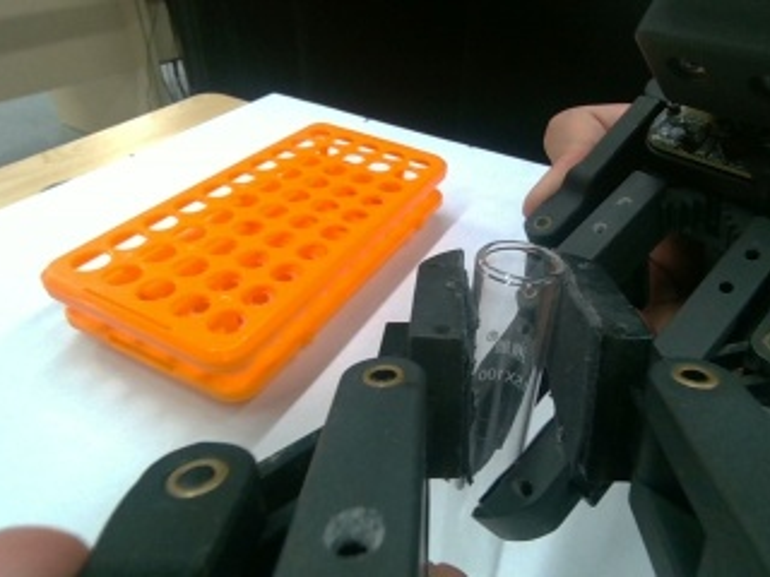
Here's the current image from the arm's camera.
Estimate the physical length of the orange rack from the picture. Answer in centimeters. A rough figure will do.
24 centimetres
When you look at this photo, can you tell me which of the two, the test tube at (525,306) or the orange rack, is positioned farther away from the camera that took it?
The orange rack
